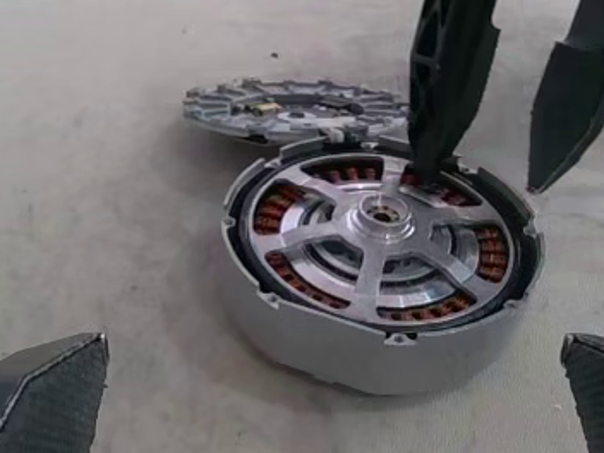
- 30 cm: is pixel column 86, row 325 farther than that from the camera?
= No.
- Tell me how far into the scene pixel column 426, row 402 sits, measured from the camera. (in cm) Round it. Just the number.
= 19
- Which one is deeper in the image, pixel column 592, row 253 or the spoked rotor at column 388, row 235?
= pixel column 592, row 253
